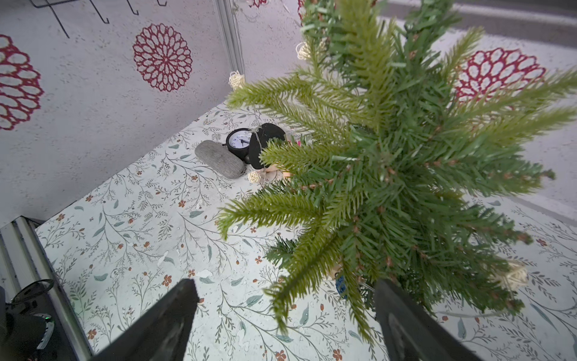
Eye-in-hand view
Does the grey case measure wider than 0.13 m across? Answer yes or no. No
